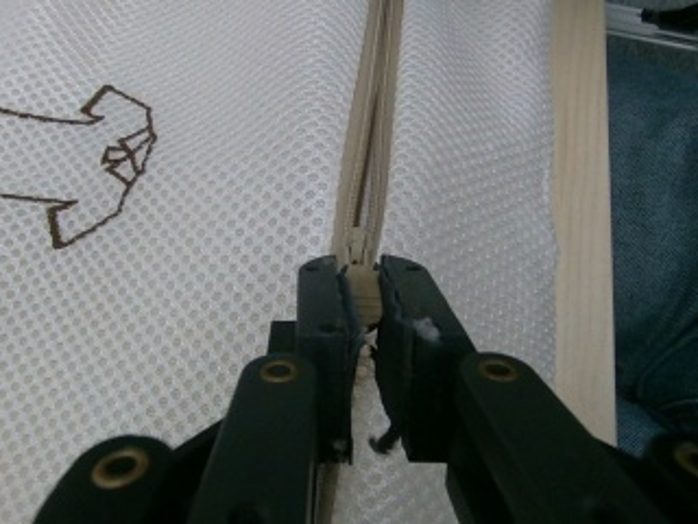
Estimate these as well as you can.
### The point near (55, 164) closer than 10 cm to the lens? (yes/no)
No

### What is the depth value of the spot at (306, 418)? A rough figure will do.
6 cm

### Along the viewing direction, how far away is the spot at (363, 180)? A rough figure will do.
15 cm

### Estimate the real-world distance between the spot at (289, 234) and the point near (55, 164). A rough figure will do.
9 cm

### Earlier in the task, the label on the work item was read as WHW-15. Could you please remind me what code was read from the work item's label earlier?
WHW-15

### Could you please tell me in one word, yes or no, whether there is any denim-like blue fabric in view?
Yes

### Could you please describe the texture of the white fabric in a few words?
Mesh with small holes

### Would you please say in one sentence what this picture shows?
A black two-fingered gripper is holding the pull of a beige zipper on white mesh fabric with a brown outline design, beside a light wooden strip and blue denim-like cloth.

